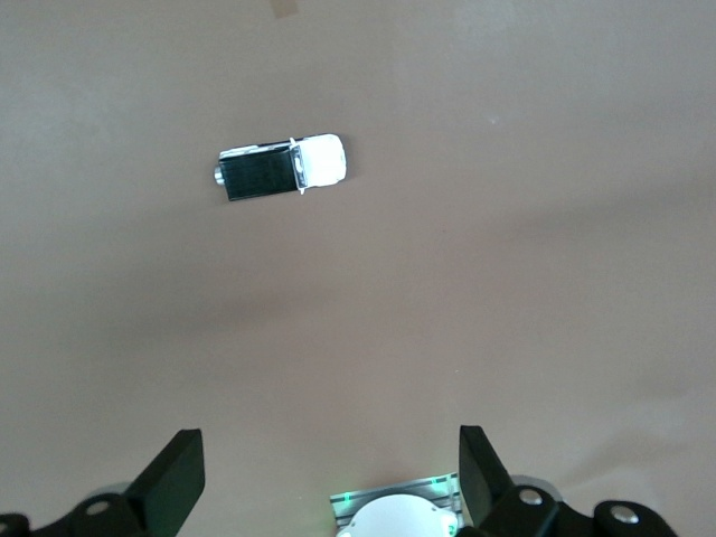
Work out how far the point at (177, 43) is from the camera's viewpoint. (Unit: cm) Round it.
42 cm
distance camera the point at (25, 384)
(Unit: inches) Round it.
21 in
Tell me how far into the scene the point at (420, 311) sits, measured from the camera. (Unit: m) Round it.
0.54 m
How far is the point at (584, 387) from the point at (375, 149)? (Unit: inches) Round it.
17 in
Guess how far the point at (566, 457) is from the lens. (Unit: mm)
649 mm
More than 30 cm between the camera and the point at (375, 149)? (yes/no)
yes
